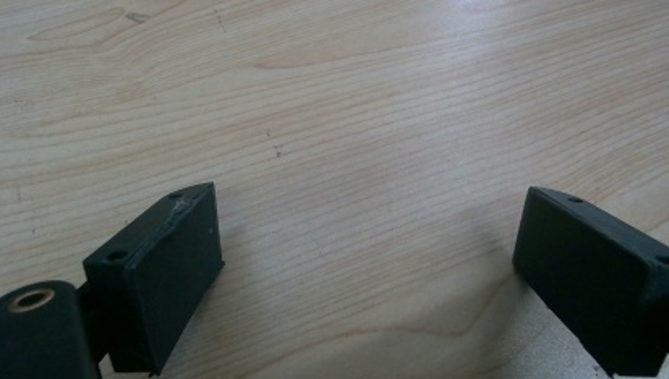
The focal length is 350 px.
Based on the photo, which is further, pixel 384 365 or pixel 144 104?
pixel 144 104

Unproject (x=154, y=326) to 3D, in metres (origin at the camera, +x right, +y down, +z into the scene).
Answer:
(-0.033, 0.025, 0.063)

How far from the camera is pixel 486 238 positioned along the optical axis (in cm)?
10.1

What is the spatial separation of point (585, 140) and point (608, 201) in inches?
0.89

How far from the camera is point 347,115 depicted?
0.121 metres

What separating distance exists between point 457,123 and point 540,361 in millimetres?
74

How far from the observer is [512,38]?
139 mm

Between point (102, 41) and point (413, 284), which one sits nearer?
point (413, 284)

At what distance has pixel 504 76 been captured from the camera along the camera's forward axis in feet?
0.425

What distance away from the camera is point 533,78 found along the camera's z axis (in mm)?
129

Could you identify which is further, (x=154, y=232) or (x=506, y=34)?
(x=506, y=34)

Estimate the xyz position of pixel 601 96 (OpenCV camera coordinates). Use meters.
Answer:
(0.096, -0.034, 0.126)

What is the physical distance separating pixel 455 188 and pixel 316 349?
0.062m

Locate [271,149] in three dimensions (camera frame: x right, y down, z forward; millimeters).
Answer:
(-21, -13, 115)

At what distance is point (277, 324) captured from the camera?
9.1 cm

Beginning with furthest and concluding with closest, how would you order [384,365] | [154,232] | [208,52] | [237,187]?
[208,52] > [237,187] > [384,365] > [154,232]

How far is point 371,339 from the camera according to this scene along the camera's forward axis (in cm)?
8.9

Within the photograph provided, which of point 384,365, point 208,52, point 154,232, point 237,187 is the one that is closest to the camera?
point 154,232

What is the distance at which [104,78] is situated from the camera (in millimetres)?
128

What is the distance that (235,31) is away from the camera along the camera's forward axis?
0.139 m

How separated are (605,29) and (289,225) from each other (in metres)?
0.149

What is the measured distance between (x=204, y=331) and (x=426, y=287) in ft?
0.196

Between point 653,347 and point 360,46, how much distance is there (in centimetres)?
12.1
